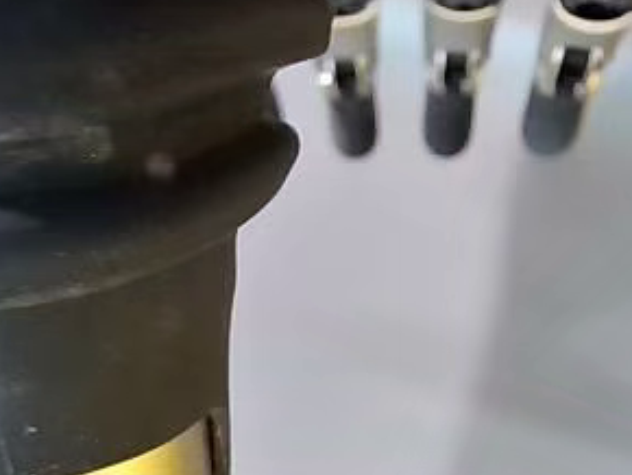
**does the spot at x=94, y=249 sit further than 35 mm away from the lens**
Yes

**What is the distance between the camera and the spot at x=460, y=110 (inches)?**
7.2 in

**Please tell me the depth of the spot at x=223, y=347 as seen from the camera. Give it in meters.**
0.080 m

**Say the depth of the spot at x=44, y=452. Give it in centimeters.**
7.2 cm

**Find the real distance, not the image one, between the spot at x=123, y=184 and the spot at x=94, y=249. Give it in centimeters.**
0.6 cm

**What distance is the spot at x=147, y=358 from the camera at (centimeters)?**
7.1 cm

